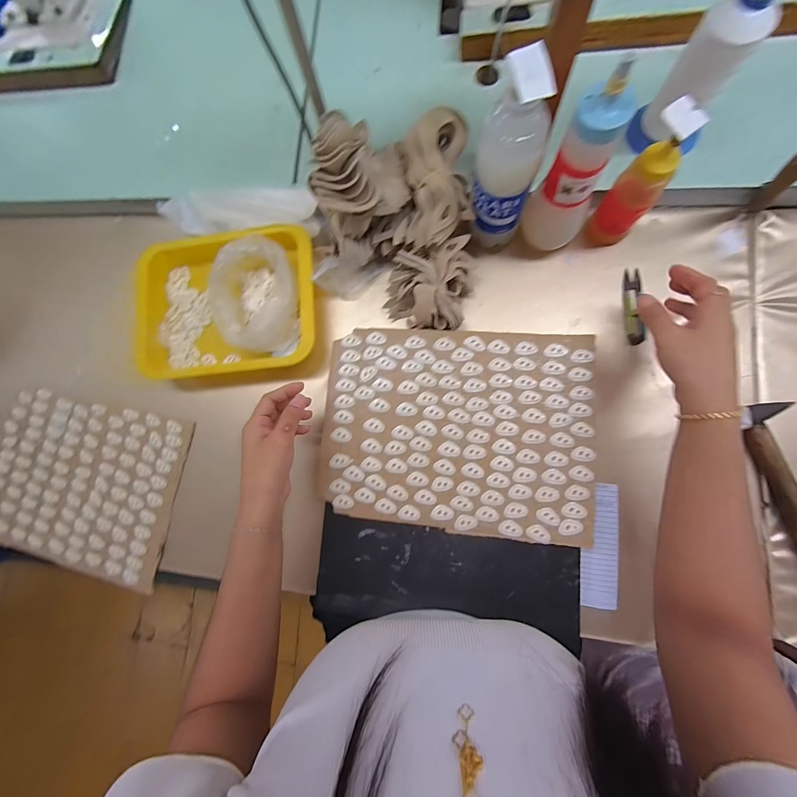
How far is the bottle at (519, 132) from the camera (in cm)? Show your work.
Opposite edges: (544, 43), (479, 242)
Actual span ≈ 22.5 cm
Span in pixels = √((544 - 479)² + (242 - 43)²) = 209 px
Focal length ≈ 340 px
Distance = focal length · actual span / span in pixels = 340 · 22.5 / 209 = 36.6 cm
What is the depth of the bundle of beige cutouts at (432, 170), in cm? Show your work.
Opposite edges: (435, 107), (428, 249)
Actual span ≈ 16.6 cm
Span in pixels = √((435 - 428)² + (249 - 107)²) = 142 px
Distance = focal length · actual span / span in pixels = 340 · 16.6 / 142 = 39.7 cm
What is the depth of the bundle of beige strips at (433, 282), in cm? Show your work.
Opposite edges: (453, 237), (453, 330)
Actual span ≈ 12.0 cm
Span in pixels = 330 - 237 = 93 px
Distance = focal length · actual span / span in pixels = 340 · 12.0 / 93 = 43.9 cm
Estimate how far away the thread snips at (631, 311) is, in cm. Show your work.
Opposite edges: (628, 269), (635, 346)
Actual span ≈ 9.7 cm
Span in pixels = √((635 - 628)² + (346 - 269)²) = 77 px
Distance = focal length · actual span / span in pixels = 340 · 9.7 / 77 = 42.8 cm
